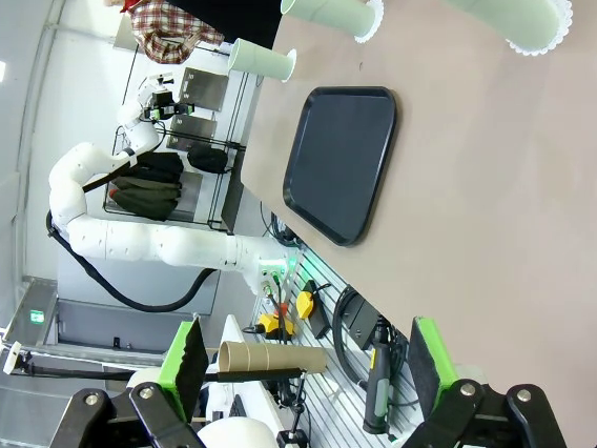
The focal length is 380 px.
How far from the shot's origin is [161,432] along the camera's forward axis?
8.1 centimetres

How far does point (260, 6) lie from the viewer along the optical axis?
1.704 meters

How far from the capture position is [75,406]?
0.086 metres

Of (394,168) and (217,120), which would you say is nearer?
(394,168)

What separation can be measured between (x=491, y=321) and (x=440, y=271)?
0.094 m

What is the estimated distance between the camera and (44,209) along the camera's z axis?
3833 millimetres

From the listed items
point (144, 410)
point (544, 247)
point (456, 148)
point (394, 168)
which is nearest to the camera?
point (144, 410)

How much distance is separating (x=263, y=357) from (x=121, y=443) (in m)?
0.755

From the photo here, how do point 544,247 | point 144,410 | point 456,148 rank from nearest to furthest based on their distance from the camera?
point 144,410 < point 544,247 < point 456,148

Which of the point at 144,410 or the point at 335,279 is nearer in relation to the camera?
the point at 144,410

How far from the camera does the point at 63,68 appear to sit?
3.392 m

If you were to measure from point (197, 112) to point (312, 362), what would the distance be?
390.2 cm

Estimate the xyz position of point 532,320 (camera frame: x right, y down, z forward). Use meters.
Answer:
(0.224, 0.092, 0.309)

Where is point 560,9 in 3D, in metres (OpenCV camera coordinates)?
(0.281, -0.229, 0.290)

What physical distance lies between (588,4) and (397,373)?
2.128 ft

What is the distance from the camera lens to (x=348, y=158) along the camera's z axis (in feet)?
2.124

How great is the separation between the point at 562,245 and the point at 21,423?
11.681ft

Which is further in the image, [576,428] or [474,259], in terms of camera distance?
[474,259]

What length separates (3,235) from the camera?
10.283 ft

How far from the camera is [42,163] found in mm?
3638

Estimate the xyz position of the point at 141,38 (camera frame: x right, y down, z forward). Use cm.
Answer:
(-97.4, -115.5, 203.5)

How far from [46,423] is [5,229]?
6.698ft

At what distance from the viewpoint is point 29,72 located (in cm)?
296.6
